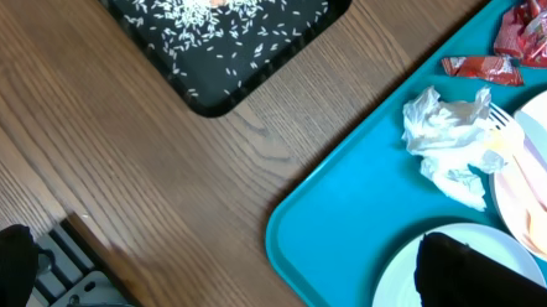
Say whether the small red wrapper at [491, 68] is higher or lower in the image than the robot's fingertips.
Higher
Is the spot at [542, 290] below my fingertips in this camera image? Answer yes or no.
Yes
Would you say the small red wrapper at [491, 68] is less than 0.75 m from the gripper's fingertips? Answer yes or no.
Yes
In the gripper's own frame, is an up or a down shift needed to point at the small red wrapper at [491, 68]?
Down
